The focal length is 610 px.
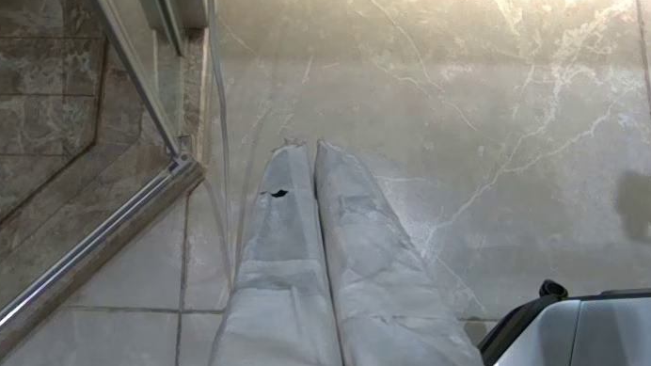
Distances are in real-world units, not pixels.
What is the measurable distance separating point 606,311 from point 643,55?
1.573ft

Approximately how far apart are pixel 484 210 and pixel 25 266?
21.97 inches

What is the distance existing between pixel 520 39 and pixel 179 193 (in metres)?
0.495

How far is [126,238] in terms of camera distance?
0.708 metres

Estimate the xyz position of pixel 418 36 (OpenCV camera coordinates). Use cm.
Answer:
(12.0, -19.5, 83.1)

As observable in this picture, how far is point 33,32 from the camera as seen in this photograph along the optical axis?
76.3 centimetres

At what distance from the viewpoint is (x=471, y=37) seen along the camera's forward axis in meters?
0.837

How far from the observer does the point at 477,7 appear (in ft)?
2.786

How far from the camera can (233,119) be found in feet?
2.547

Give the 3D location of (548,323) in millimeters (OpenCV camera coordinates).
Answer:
(173, 112, 496)

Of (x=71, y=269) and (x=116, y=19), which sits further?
(x=71, y=269)

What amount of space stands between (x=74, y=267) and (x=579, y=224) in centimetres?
61.1

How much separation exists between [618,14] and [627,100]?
0.124 meters

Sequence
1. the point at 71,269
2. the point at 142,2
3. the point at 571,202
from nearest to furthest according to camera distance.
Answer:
the point at 142,2, the point at 71,269, the point at 571,202

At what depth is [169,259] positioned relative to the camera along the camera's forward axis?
71.8cm

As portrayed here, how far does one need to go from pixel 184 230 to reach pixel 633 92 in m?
0.604

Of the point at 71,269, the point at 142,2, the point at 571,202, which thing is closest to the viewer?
the point at 142,2

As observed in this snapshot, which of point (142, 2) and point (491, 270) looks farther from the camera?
point (491, 270)

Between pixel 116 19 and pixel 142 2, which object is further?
pixel 142 2

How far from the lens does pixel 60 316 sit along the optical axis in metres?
0.683

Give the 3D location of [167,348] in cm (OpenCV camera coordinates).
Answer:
(-18.7, 19.6, 68.9)

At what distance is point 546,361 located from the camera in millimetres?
489

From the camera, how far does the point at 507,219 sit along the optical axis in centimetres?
77.3
